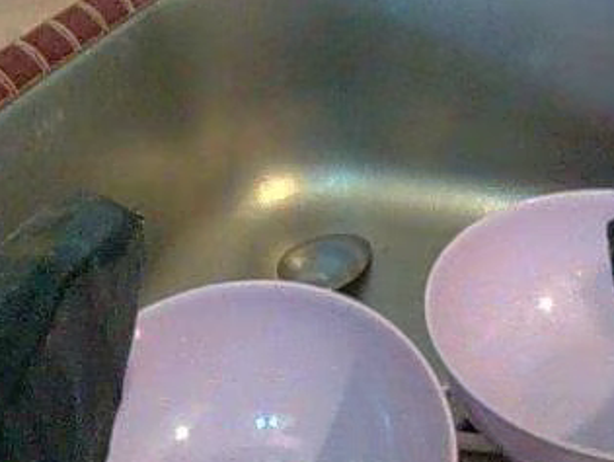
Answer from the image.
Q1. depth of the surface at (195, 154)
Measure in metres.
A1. 0.399 metres

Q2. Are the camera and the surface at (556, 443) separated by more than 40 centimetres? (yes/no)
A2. No

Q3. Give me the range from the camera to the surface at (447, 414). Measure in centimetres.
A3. 26.2 centimetres

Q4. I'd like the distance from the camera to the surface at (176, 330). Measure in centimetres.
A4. 31.0 centimetres

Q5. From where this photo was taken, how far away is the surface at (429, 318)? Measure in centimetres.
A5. 30.3 centimetres

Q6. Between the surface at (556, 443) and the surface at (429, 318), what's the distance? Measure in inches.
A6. 2.8 inches

